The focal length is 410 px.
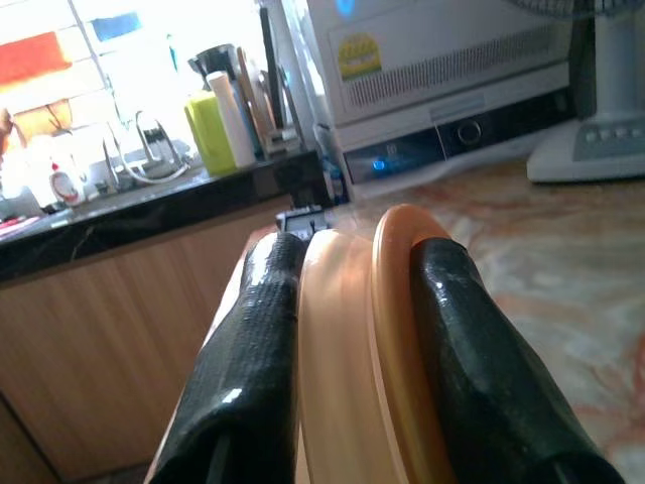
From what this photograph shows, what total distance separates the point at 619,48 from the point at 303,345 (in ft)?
2.505

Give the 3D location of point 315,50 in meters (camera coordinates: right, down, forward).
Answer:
(-0.021, -0.392, 0.843)

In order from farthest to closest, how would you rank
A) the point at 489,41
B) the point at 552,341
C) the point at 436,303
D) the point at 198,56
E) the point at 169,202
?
the point at 198,56
the point at 169,202
the point at 489,41
the point at 552,341
the point at 436,303

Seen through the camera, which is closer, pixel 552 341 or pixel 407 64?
pixel 552 341

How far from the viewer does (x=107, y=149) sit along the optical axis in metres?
1.457

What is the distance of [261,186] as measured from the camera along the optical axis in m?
1.031

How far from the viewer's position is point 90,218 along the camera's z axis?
1.036 metres

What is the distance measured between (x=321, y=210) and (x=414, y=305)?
66.3 centimetres

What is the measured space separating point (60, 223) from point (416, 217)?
3.876 ft

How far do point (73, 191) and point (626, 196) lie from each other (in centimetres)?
158.5

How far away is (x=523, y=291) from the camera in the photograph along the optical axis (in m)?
0.378

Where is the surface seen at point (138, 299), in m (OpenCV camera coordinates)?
(-0.502, 0.160, 1.088)

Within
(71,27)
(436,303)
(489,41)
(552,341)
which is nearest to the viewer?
(436,303)

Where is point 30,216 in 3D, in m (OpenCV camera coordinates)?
(-1.030, -0.084, 1.412)

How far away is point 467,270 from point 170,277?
1.088 metres

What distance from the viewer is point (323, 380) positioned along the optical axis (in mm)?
81

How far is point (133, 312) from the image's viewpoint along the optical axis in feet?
3.603

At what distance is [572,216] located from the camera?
0.506 meters

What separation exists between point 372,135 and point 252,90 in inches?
13.96

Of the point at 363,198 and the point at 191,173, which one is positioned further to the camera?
the point at 191,173

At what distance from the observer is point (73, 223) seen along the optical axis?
3.407ft

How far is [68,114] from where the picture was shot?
57.96 inches
